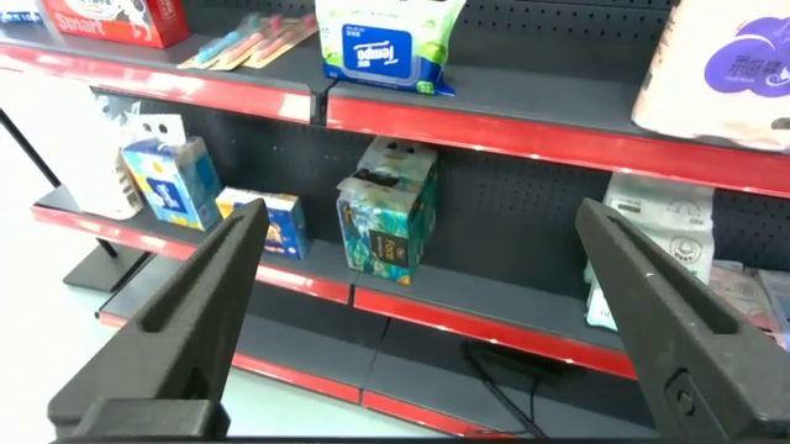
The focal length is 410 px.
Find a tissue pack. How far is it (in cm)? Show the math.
Position in the image: (174, 173)
Edges: (161, 142), (195, 227)
Apparent size = √((195 − 161)² + (227 − 142)²) = 92 px
Actual size ≈ 17.5 cm
Distance from the camera = focal length × actual size / apparent size = 410 × 17.5 / 92 = 78.0 cm
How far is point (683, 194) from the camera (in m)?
0.717
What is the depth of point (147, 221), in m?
0.855
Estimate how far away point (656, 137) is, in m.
0.431
